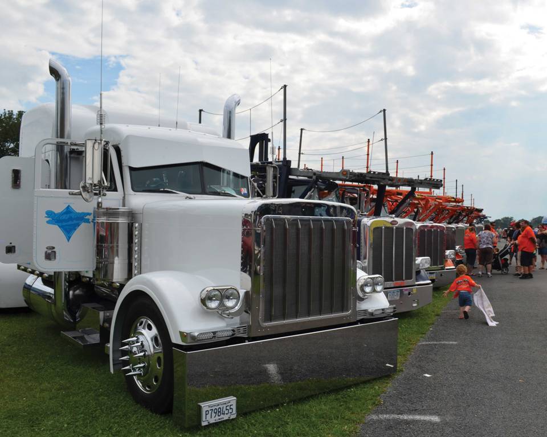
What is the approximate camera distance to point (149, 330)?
4477mm

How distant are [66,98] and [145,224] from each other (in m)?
1.86

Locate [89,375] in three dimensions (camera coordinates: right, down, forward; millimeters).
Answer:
(-1968, 1676, 5539)

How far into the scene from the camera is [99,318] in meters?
5.58

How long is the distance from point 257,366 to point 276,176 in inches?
120

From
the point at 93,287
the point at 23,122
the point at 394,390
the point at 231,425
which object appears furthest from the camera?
the point at 23,122

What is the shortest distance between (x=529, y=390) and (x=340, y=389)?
1928mm

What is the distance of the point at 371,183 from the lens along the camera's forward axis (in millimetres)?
13273

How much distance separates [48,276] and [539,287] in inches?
453

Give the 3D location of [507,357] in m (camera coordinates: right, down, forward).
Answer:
(2.91, 1.73, 6.46)

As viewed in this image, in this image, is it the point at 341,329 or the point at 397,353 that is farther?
the point at 397,353

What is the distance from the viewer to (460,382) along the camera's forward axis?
17.9ft

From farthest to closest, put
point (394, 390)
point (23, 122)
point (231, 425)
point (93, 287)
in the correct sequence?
point (23, 122), point (93, 287), point (394, 390), point (231, 425)

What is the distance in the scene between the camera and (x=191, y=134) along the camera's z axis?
6.08m

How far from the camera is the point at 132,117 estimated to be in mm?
6805

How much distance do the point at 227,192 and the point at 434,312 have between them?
5.58 meters

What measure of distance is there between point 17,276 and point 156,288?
5528 mm

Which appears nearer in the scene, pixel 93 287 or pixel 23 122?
pixel 93 287

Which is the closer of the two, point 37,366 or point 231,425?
point 231,425

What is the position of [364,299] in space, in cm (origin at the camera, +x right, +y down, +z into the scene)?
(92, 81, 521)

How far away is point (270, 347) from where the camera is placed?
4285 millimetres

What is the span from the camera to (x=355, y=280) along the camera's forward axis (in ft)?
16.6

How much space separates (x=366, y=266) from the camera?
8.38 metres
